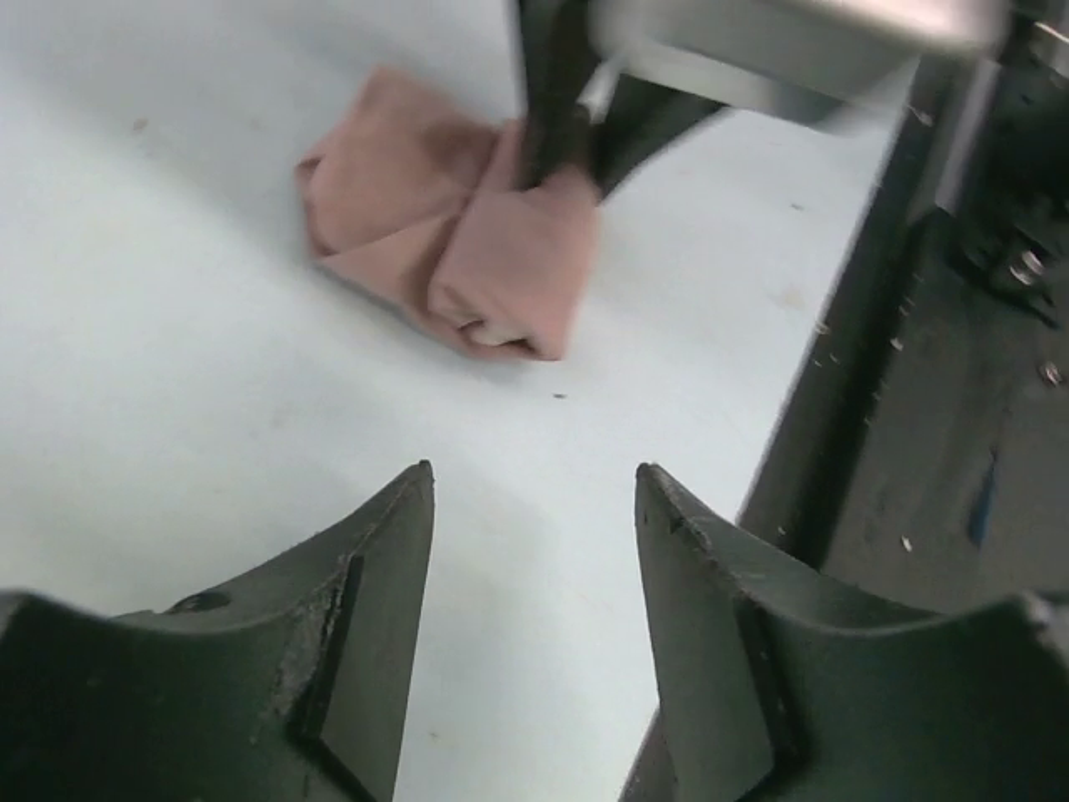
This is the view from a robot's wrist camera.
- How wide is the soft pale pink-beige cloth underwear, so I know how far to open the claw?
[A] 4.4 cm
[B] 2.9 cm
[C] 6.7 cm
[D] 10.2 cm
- [D]
